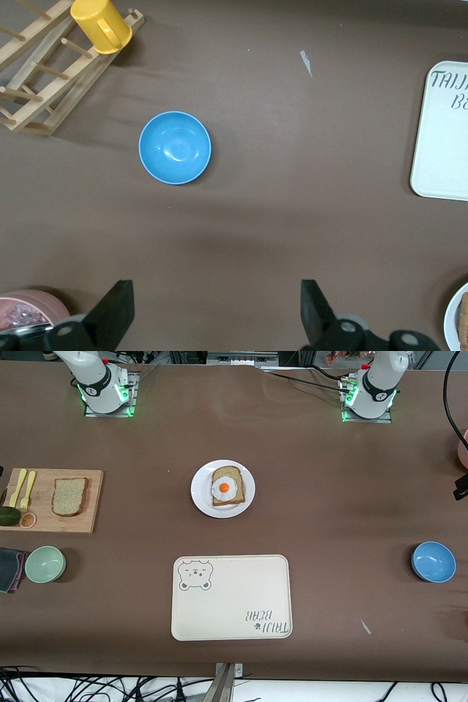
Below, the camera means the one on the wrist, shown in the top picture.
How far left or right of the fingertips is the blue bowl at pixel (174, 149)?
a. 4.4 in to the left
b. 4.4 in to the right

a

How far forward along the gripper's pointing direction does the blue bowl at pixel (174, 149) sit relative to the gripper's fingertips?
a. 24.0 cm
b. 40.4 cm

b

